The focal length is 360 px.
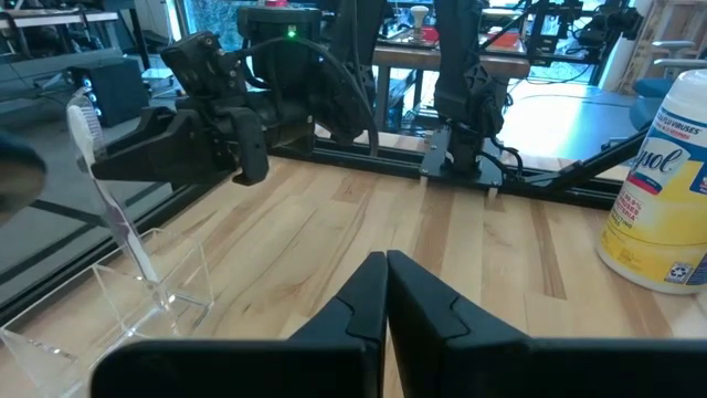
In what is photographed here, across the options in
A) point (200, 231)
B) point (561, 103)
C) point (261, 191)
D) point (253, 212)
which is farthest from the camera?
point (561, 103)

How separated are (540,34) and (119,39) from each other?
12.414 ft

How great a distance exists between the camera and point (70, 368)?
28.9cm

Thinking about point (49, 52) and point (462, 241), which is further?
point (49, 52)

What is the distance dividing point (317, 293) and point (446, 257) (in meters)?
0.16

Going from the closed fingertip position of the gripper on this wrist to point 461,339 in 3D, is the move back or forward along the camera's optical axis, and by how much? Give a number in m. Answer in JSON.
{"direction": "back", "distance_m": 0.052}

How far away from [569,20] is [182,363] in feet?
6.99

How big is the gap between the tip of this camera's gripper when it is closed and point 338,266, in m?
0.30

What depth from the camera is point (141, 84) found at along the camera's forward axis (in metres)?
3.18

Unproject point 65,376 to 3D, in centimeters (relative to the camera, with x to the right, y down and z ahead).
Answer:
(-23.2, 13.9, 28.4)

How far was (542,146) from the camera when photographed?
2.66 meters

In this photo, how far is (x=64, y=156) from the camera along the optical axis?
2527mm

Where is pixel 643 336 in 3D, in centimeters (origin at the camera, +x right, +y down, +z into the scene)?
(26.7, 12.5, 32.9)

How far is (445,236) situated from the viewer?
454 millimetres

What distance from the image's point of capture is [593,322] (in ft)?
1.12

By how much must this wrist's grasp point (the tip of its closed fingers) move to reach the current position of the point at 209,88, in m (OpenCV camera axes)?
(-0.123, -0.107, 0.166)

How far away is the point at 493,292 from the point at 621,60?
423.4 centimetres

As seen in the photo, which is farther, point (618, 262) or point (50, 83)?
point (50, 83)

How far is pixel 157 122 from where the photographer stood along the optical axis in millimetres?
306

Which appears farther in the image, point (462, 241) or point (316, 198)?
point (316, 198)

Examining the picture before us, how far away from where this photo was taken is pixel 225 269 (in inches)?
15.48

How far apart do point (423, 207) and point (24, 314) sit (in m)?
0.46

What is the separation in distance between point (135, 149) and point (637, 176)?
1.508 ft

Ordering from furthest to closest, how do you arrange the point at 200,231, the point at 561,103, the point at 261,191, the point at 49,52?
the point at 561,103, the point at 49,52, the point at 261,191, the point at 200,231

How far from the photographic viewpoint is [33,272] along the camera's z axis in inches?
60.94

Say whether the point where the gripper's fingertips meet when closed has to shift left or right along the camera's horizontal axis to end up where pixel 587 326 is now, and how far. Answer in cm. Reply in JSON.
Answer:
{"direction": "right", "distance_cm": 21.0}

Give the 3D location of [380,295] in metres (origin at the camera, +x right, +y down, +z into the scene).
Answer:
(0.005, 0.020, 0.075)
